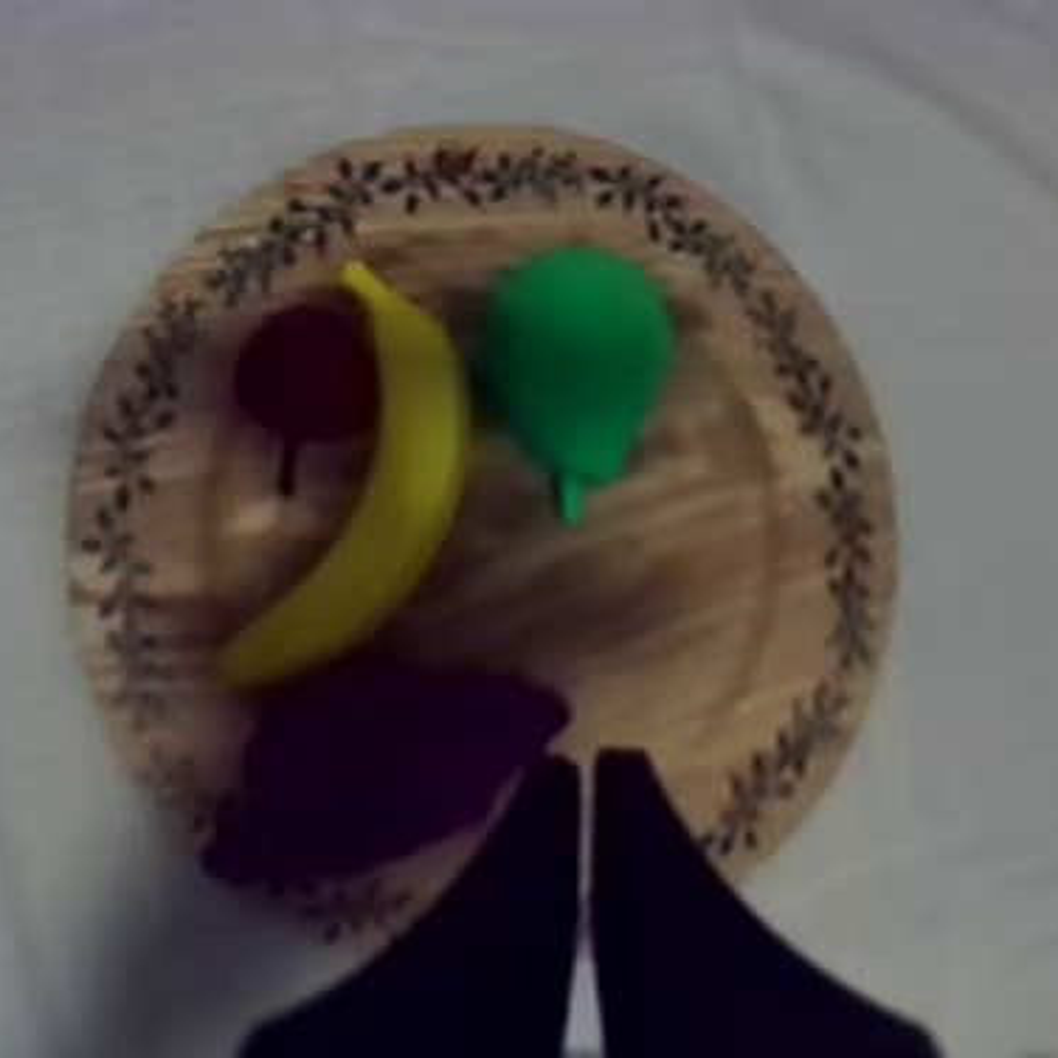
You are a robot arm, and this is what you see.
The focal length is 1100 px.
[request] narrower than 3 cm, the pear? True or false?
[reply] false
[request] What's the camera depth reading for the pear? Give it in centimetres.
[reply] 35.5 cm
